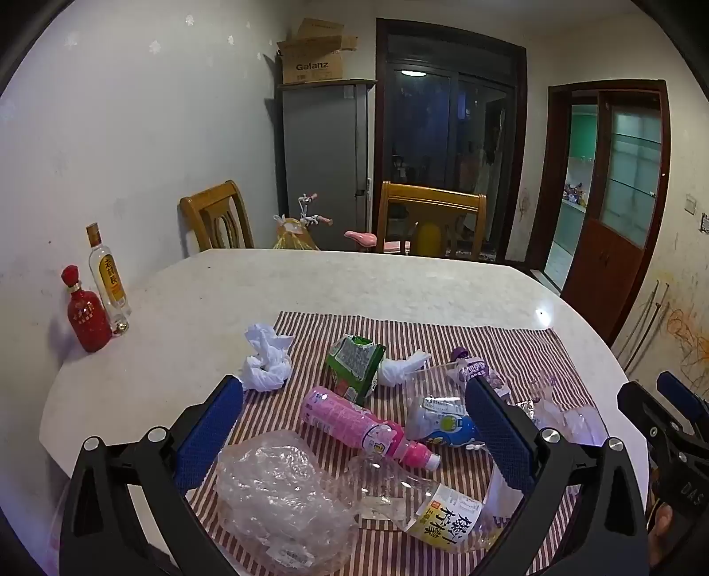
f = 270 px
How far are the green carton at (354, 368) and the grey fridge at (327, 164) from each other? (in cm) 169.9
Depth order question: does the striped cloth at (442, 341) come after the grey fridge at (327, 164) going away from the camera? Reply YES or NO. NO
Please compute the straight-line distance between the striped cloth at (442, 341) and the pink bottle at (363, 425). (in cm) 25.9
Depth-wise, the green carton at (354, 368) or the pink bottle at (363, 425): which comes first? pink bottle
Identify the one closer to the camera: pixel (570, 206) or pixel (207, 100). pixel (207, 100)
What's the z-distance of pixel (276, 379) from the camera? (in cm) 37.6
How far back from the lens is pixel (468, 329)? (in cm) 51.8
